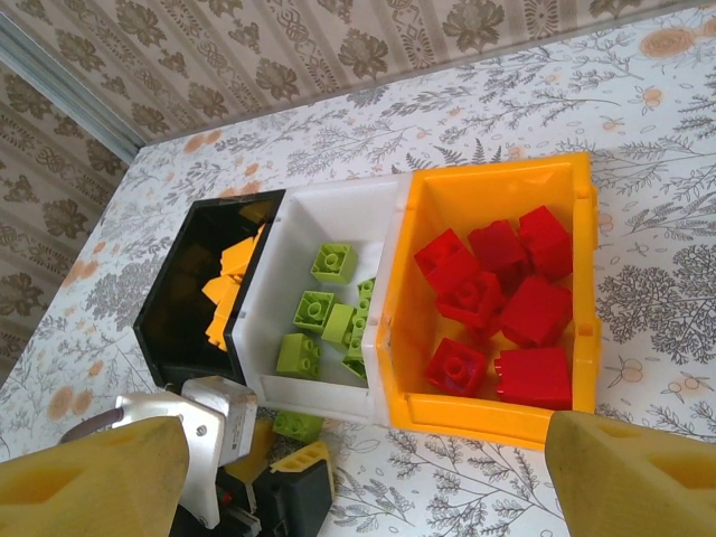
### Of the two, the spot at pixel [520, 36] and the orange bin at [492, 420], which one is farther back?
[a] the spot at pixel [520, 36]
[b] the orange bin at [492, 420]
a

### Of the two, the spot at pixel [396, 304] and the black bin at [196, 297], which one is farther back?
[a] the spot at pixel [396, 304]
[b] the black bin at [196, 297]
b

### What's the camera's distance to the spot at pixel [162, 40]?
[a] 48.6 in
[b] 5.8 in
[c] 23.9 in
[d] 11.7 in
c

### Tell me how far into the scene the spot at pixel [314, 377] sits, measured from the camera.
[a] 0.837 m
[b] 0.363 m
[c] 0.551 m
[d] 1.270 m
b

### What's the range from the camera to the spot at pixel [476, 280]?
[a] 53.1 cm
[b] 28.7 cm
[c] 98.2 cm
b

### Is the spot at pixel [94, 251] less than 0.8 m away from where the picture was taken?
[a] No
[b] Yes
b

